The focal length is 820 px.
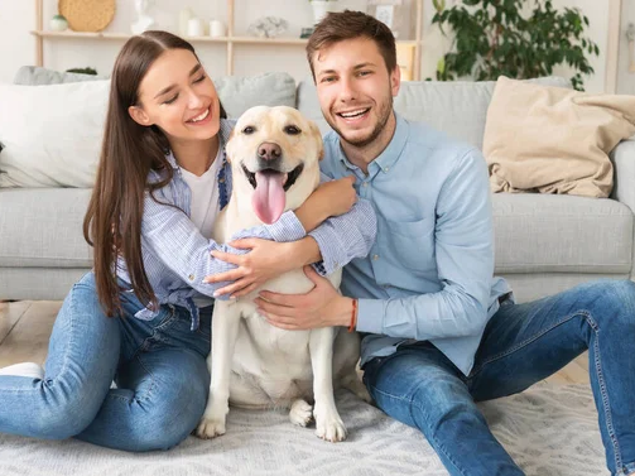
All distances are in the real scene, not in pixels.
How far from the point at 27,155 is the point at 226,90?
781 millimetres

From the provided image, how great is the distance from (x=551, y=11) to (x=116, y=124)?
13.9ft

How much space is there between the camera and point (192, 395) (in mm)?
1733

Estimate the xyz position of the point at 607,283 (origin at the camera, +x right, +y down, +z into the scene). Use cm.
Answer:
(56, 9, 161)

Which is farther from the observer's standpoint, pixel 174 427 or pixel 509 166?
pixel 509 166

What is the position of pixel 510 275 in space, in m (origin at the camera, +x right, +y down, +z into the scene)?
(0.63, 0.12, 2.71)

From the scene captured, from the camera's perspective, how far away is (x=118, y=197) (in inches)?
70.0

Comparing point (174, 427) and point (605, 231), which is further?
point (605, 231)

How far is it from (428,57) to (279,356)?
4194 mm

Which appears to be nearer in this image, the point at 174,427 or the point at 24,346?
the point at 174,427

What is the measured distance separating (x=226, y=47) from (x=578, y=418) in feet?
13.3

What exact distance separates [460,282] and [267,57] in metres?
4.08

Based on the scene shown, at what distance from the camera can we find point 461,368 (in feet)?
5.81

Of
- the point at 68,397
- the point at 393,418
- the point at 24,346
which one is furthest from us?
the point at 24,346

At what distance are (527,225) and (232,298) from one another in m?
1.29

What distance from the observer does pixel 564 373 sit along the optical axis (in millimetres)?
2489

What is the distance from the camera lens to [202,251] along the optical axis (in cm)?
170

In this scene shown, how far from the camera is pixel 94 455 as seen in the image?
1.71 metres

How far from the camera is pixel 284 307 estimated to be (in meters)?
1.72

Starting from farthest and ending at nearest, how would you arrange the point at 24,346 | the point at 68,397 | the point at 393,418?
1. the point at 24,346
2. the point at 393,418
3. the point at 68,397

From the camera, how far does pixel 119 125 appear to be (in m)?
1.80

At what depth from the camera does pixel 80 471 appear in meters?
1.63

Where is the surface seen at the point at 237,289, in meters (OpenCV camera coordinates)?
(-0.16, 0.11, 1.69)
